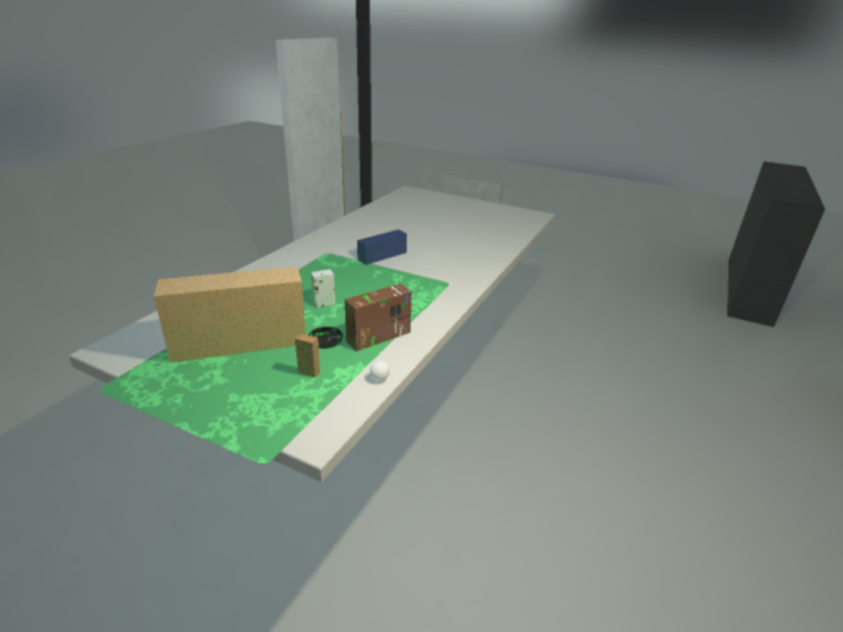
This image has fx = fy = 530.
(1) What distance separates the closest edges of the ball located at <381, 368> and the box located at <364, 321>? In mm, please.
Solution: 80 mm.
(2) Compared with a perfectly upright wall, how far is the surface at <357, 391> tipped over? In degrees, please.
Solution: 90 degrees.
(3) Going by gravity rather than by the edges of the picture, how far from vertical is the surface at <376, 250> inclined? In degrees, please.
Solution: 0 degrees.
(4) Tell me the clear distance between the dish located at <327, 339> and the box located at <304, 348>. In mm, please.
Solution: 67 mm.
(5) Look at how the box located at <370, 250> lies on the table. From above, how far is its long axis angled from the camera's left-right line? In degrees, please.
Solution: 40 degrees.
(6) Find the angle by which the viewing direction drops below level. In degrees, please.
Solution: 30 degrees.
